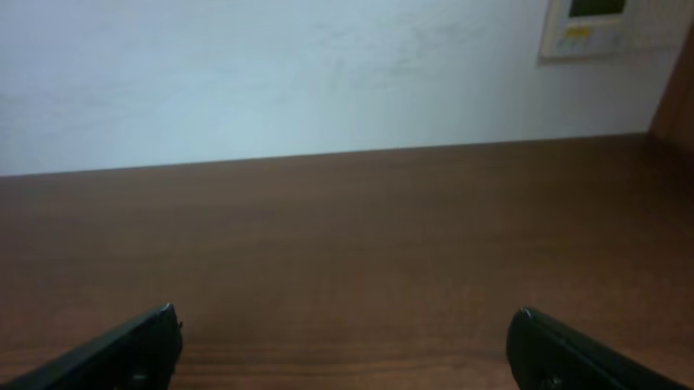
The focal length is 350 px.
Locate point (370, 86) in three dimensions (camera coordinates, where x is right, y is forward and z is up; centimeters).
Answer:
(4.4, 58.3, 17.8)

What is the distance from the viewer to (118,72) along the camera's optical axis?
555 mm

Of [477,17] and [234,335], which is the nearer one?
[234,335]

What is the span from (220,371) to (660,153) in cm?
69.0

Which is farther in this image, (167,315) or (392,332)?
(392,332)

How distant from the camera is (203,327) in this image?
12.19 inches

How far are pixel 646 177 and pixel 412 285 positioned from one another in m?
0.41

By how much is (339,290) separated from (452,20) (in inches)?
17.66

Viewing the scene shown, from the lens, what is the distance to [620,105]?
0.59m

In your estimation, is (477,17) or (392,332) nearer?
(392,332)

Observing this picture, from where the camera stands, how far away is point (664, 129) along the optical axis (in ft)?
1.92

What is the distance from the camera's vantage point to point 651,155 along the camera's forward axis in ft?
1.79

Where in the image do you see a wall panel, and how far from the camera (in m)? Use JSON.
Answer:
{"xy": [586, 27], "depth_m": 0.521}

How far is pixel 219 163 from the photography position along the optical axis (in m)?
0.62

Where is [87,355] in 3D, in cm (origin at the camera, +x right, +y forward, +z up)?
(-4.7, 6.3, -3.0)

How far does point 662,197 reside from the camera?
0.44 m

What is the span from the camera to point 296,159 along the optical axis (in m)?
0.61

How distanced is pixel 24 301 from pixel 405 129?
55.3 cm
